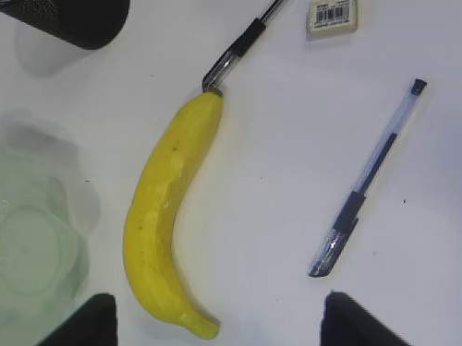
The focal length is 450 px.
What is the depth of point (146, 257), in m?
0.361
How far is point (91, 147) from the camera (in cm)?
43.5
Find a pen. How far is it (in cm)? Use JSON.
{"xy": [345, 223], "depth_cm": 31.9}
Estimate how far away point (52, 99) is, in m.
0.457
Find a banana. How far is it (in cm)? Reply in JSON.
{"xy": [176, 157], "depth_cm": 35.0}
